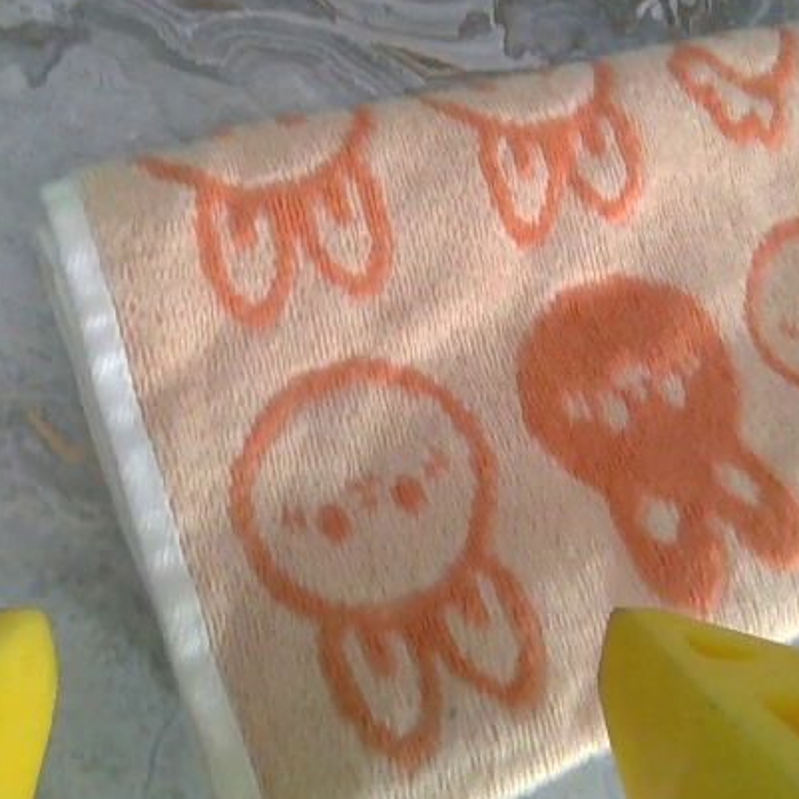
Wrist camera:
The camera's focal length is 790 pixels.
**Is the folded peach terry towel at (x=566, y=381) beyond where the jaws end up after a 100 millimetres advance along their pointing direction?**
No

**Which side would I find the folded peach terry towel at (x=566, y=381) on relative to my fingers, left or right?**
Confirmed: right.

